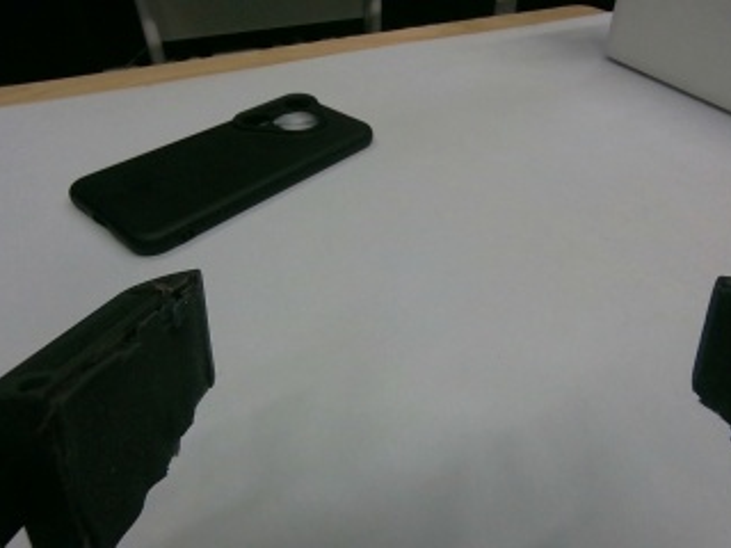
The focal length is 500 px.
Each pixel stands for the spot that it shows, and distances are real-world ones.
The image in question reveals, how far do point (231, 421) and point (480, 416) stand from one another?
88mm

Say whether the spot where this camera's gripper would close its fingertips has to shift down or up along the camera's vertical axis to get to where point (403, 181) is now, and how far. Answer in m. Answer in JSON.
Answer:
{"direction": "up", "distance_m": 0.062}

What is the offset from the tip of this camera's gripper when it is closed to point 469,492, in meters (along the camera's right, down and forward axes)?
(0.014, 0.062, 0.044)

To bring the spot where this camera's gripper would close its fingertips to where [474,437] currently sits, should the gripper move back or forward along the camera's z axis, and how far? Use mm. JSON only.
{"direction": "forward", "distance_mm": 58}

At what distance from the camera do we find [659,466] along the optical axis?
6.30 inches

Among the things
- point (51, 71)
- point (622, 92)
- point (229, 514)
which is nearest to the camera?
point (229, 514)

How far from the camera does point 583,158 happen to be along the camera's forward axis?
0.313 metres

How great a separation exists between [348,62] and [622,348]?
13.48 inches

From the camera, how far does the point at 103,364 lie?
65 mm

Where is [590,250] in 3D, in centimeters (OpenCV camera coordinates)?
(11.5, -1.2, 24.5)

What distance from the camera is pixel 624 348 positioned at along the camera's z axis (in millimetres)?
198

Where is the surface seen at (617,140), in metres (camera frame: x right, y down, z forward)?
(0.177, -0.094, 0.333)

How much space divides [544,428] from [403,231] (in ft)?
0.400

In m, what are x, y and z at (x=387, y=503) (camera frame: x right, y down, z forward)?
(0.007, 0.072, 0.154)

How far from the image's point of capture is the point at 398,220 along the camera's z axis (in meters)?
0.263

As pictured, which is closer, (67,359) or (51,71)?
(67,359)

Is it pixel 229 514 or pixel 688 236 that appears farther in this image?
pixel 688 236

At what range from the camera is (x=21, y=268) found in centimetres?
23.5

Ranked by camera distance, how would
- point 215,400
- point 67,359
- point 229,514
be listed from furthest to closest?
point 215,400 > point 229,514 > point 67,359

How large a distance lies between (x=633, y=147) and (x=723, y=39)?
0.126 m

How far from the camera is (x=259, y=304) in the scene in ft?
0.714

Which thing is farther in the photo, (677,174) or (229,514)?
(677,174)

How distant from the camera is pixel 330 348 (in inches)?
7.86

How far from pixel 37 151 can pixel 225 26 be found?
1.517 m

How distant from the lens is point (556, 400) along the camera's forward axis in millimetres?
180

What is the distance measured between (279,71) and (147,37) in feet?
4.463

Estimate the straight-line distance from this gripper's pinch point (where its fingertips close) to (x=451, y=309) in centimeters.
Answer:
10.5
